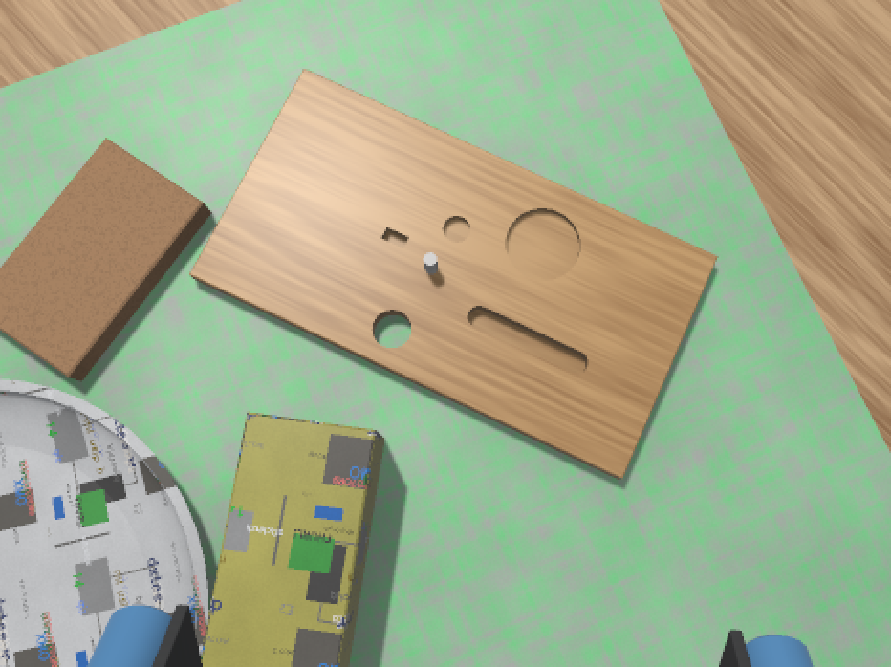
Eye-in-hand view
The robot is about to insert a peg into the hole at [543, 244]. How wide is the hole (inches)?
About 1.2 inches

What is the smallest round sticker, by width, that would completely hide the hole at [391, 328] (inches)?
About 0.6 inches

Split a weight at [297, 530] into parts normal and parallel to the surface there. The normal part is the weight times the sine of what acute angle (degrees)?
About 90°

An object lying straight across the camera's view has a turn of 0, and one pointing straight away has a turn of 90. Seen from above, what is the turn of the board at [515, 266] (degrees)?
About 26°

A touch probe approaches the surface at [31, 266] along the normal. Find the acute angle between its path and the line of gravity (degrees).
About 0°

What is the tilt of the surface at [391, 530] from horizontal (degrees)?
About 0°

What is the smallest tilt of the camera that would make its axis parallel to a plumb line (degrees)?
About 11°

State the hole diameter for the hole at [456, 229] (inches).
About 0.4 inches

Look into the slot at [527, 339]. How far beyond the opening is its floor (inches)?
About 0.3 inches

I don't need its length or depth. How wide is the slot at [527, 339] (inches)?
About 0.4 inches

